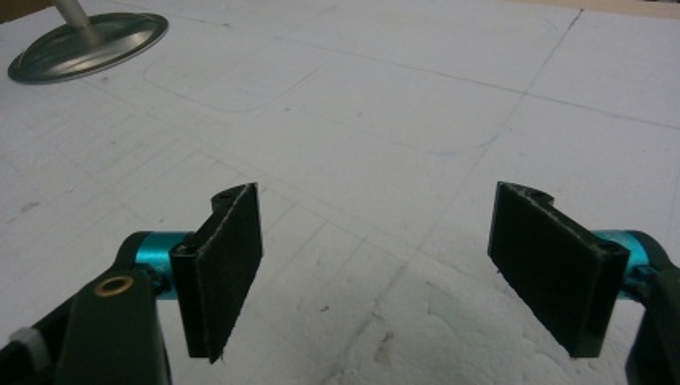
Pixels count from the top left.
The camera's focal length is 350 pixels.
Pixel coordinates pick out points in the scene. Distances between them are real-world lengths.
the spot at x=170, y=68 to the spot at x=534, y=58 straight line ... 10.7 inches
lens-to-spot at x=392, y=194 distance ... 6.3 inches
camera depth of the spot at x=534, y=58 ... 8.8 inches
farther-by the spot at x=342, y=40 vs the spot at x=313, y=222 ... 4.8 inches
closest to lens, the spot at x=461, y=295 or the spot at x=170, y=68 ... the spot at x=461, y=295
